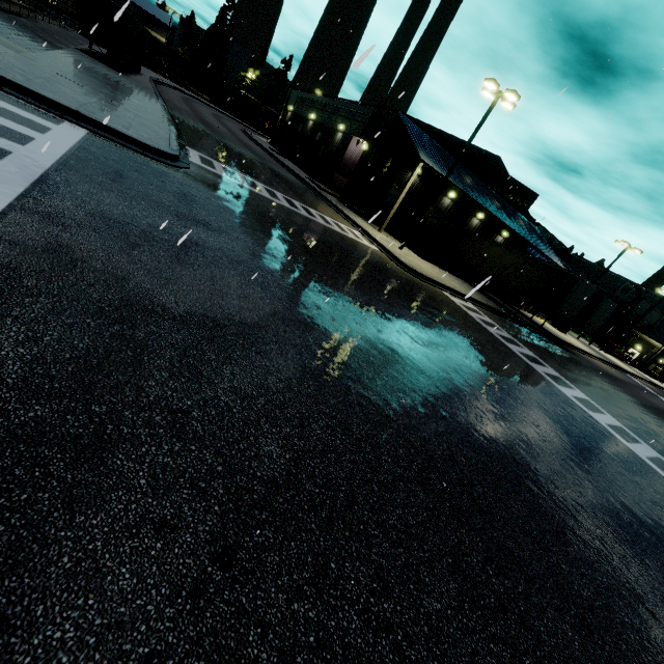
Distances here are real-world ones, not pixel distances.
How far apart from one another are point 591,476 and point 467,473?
14.7ft

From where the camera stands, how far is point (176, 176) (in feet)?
33.1

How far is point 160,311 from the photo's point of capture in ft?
14.3

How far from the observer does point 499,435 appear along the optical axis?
6.56 m

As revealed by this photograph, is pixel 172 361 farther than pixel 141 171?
No

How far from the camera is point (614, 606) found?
4121 mm

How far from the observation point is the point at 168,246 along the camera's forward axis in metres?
6.01

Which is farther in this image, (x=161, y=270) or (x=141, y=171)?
(x=141, y=171)

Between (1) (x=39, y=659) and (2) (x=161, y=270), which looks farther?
(2) (x=161, y=270)

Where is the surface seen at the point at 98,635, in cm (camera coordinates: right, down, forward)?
(-127, 164, 180)

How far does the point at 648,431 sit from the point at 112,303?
2115 cm

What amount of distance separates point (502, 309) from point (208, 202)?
21.5 meters

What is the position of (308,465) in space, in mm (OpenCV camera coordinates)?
(-246, 1405, 3498)

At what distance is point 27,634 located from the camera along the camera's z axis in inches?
66.2

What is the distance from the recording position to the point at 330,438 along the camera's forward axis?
13.1 feet

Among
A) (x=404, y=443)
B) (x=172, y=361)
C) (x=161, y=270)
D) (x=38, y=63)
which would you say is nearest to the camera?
(x=172, y=361)

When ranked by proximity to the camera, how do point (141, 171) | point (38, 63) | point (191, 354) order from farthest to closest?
point (38, 63)
point (141, 171)
point (191, 354)

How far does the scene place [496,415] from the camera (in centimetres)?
733

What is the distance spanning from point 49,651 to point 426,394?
18.9ft

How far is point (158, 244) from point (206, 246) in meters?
1.15

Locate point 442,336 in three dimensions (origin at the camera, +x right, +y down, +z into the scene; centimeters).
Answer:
(349, 15, 1049)

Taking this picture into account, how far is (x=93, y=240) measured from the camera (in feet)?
16.2

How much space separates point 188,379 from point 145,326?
3.11 feet
